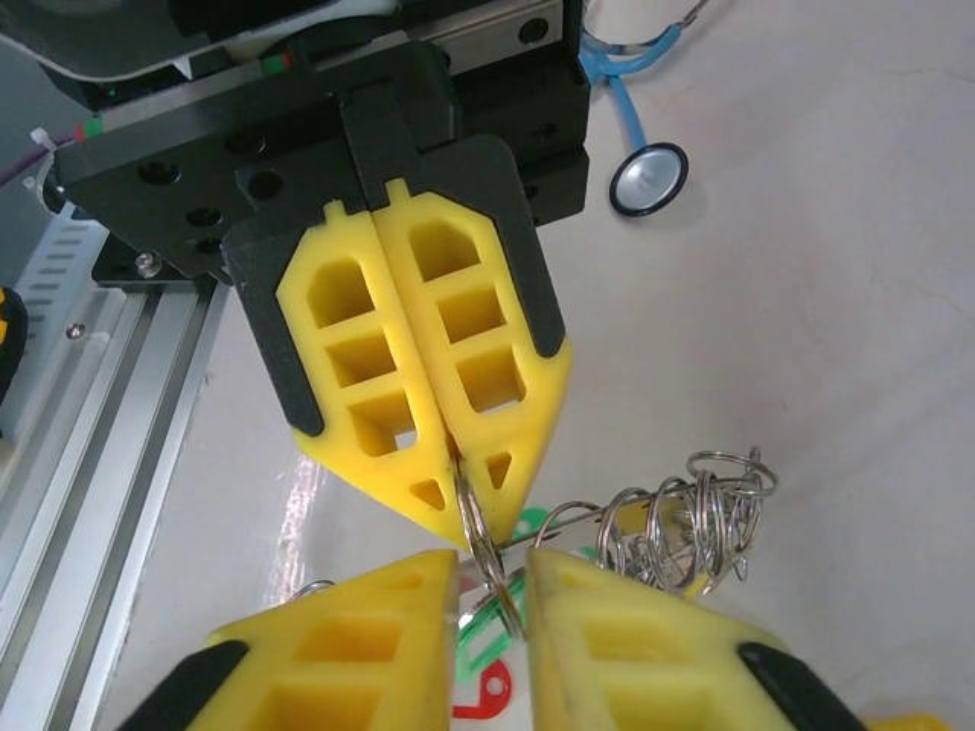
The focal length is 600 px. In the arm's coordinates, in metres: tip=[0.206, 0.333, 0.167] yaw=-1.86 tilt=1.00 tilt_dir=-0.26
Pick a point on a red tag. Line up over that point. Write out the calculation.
Red tag: pixel (495, 678)
Going straight down, the gripper lands at: (506, 659)
Gap right in the picture ≈ -0.003 m
Gap up in the picture ≈ -0.006 m
Picture right, in the arm's axes = (cos(yaw), sin(yaw)) = (cos(-1.86), sin(-1.86)) = (-0.285, -0.958)
Picture up, in the arm's axes = (-sin(yaw), cos(yaw)) = (0.958, -0.285)
Move = gap right × picture right + gap up × picture up = -0.003 × (-0.285, -0.958) + (-0.006) × (0.958, -0.285) = (-0.005, 0.005) m
New position = tip + move = (0.206, 0.333) + (-0.005, 0.005) = (0.201, 0.338) m
Distance to move = √((-0.005)² + 0.005²) = 0.007 m
Lined up already (within 0.02 m)? 0.007 < 0.02, so yes
